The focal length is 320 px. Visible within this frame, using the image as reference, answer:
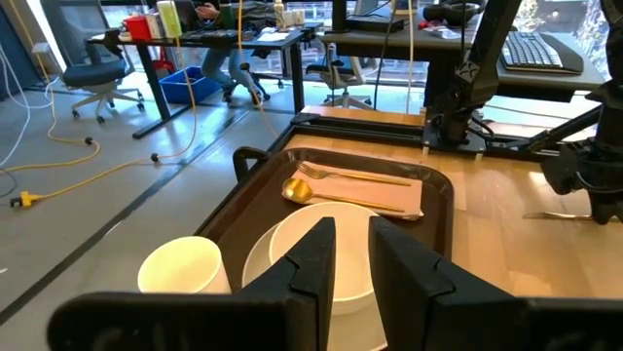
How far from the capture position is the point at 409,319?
0.067 m

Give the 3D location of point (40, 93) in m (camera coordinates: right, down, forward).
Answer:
(-3.110, -0.969, 3.535)

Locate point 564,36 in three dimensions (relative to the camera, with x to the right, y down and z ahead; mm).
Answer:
(868, -493, 1083)

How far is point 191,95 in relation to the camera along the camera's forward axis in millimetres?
2891

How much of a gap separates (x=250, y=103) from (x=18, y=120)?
2.167 meters

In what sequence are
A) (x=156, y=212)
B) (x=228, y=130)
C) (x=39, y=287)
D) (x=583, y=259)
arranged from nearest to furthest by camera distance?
(x=583, y=259), (x=39, y=287), (x=156, y=212), (x=228, y=130)

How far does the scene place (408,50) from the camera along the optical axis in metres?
0.935

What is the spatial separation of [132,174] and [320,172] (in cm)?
199.8

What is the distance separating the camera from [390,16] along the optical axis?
1.055 metres

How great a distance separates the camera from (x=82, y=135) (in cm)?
265.7

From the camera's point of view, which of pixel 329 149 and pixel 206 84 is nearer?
pixel 329 149

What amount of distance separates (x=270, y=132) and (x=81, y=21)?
231.9 cm

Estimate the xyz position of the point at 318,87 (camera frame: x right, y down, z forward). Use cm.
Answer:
(4.3, -90.2, 311.4)

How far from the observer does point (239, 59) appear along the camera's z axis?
2.832m

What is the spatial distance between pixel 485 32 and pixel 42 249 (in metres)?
2.125

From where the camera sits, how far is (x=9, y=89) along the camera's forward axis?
3.283 m

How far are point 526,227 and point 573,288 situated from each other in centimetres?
10.9

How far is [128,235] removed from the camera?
168.2cm

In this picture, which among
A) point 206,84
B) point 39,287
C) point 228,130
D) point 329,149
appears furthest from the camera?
point 206,84

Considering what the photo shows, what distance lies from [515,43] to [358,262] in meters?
1.026

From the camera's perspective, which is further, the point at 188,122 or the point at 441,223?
the point at 188,122

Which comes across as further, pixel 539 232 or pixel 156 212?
pixel 156 212

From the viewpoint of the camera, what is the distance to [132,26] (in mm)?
2039
